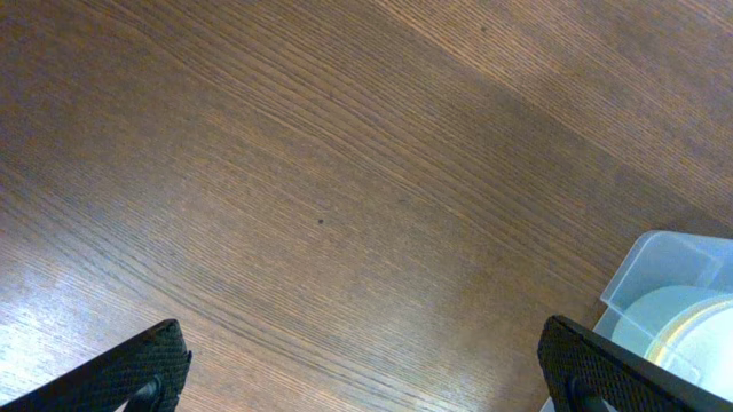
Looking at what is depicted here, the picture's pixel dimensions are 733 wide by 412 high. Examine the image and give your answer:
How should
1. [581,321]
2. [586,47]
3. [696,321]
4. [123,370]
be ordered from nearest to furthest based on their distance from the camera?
[123,370] → [696,321] → [586,47] → [581,321]

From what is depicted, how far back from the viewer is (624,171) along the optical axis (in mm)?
291

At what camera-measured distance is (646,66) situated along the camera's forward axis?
0.280 m

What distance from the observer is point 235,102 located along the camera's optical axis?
268 millimetres

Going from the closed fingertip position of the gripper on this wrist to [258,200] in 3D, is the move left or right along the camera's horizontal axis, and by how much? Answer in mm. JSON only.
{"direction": "left", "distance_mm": 81}

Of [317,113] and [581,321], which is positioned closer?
[317,113]

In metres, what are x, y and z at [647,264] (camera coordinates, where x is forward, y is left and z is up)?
(0.301, -0.229, -0.048)

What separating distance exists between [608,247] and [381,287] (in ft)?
0.614

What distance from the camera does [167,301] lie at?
287 mm

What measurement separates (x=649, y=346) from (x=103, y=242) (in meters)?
0.402

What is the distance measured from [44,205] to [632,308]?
1.528 ft

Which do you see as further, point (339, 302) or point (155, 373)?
point (339, 302)

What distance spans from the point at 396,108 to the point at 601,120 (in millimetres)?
159

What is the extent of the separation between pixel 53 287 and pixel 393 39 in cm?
31.7

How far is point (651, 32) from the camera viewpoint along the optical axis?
0.906 ft

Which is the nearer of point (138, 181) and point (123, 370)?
point (123, 370)

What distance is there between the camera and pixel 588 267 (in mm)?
301

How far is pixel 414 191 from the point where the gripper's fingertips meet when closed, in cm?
19.8

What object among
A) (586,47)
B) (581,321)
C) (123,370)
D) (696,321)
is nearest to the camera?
(123,370)

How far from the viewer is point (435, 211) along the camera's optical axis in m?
0.288

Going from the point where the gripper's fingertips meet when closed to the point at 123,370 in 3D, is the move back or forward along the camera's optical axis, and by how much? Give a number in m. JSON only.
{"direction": "back", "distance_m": 0.024}

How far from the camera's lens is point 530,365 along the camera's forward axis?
311 mm

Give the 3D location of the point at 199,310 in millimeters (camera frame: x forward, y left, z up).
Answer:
(289, 131, -81)

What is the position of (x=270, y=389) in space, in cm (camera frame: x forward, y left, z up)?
(30.2, 7.9, -15.0)

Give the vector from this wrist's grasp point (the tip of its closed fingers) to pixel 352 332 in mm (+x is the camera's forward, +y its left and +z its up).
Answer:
(203, 12, -67)

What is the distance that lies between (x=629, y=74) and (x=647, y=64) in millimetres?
16

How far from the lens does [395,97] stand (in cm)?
27.3
